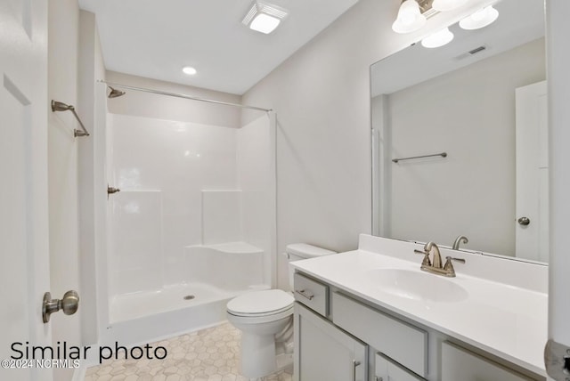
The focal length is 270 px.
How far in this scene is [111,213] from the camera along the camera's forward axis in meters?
2.62

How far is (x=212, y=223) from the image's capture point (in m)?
3.17

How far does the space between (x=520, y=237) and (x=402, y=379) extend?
2.30ft

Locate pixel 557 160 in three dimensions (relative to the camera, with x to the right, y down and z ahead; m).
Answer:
(0.37, -0.04, 0.37)

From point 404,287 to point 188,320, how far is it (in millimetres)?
1868

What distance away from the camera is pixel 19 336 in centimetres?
49

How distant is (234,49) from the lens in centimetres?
225

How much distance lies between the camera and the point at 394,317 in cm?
88

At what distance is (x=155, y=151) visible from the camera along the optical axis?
292 cm

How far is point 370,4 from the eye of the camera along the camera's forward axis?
159 cm

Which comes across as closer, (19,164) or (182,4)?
(19,164)

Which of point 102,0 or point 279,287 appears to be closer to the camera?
point 102,0

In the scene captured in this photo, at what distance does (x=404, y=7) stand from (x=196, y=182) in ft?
8.43

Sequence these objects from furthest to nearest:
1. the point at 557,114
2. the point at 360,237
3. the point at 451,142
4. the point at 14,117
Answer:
the point at 360,237
the point at 451,142
the point at 14,117
the point at 557,114

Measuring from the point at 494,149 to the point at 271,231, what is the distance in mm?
1924

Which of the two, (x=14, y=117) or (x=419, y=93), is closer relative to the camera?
(x=14, y=117)

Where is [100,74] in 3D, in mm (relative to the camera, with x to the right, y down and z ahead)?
(-1505, -947, 2189)

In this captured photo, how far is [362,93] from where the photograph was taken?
1.67 m

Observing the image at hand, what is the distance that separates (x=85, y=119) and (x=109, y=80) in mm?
1090

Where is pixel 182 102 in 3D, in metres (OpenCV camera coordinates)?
(-1.17, -1.00, 3.05)

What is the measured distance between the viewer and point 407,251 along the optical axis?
1.37m

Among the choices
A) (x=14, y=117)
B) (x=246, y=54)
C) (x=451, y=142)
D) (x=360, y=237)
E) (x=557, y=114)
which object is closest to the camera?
(x=557, y=114)

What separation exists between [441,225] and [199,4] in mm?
1926
